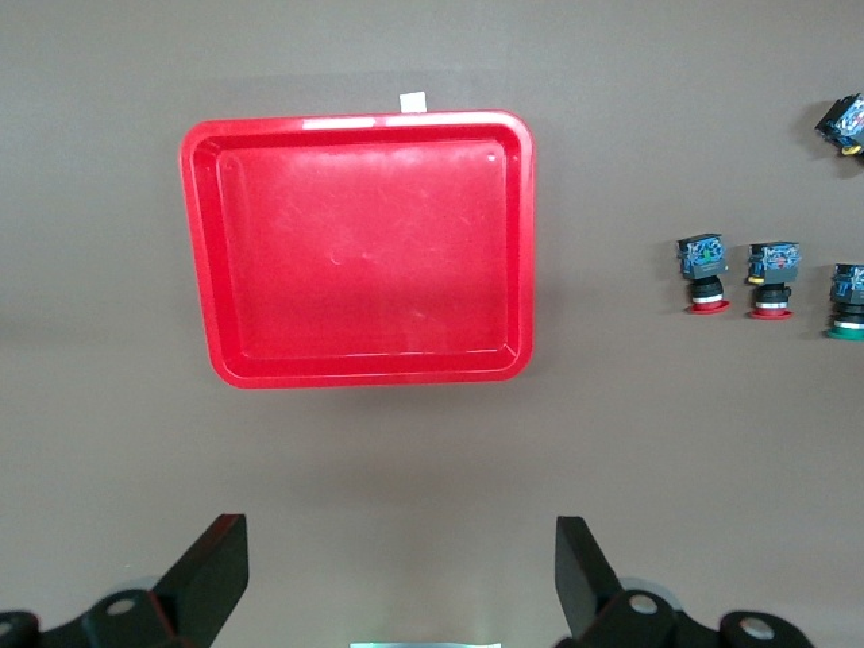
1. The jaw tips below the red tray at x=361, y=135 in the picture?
yes
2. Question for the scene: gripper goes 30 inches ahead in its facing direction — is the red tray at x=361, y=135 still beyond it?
no
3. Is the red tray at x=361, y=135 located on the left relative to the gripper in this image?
yes
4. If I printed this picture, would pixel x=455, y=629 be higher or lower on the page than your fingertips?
lower
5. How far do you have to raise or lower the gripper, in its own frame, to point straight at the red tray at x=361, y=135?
up 8.5 inches
